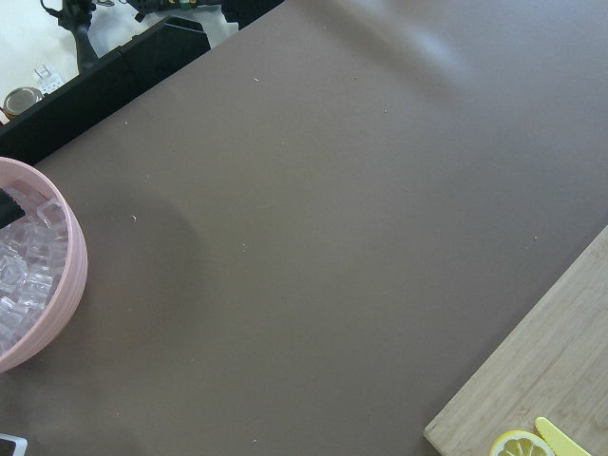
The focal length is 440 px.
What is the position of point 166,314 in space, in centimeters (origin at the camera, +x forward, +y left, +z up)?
(43.3, 13.5, -8.3)

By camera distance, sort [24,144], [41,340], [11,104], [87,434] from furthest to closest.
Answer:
[11,104] > [24,144] > [87,434] > [41,340]

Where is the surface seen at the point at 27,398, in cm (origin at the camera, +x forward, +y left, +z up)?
(40.9, 25.8, -15.6)

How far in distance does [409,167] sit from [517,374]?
0.23 meters

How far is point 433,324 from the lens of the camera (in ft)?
1.38

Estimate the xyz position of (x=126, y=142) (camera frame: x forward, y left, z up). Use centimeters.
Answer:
(50.9, 20.4, 10.1)

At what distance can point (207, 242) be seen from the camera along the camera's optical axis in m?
0.46

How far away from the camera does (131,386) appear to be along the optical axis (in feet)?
1.35

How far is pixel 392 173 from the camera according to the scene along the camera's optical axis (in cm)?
48.2

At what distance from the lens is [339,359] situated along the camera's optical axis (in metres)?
0.41

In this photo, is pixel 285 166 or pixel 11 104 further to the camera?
pixel 11 104

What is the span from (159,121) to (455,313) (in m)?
0.39

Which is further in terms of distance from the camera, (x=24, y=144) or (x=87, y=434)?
(x=24, y=144)

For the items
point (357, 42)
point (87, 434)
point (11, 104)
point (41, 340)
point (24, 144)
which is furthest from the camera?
point (11, 104)

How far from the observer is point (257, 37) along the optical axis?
56.0cm

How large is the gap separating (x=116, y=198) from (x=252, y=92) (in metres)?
0.20

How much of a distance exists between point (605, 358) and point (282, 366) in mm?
289

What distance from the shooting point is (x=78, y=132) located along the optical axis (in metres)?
0.52

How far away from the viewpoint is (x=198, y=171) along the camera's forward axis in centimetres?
49.2

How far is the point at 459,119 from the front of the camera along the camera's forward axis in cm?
50.5

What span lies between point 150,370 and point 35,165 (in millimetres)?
277

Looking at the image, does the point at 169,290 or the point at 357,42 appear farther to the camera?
the point at 357,42

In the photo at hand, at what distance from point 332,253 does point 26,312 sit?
0.28 metres
